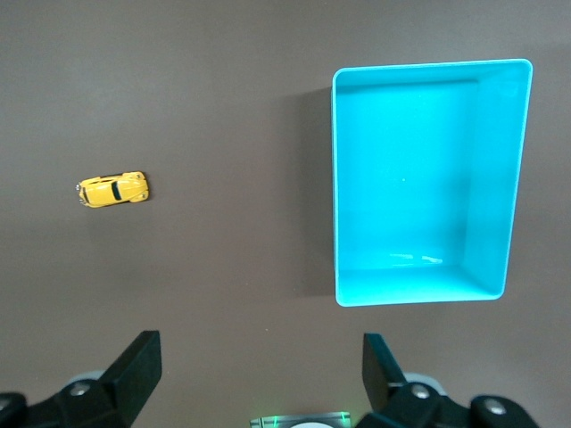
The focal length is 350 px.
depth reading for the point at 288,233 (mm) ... 575
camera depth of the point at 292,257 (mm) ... 585
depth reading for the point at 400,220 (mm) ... 569
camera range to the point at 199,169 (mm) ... 550
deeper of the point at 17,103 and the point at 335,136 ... point at 17,103
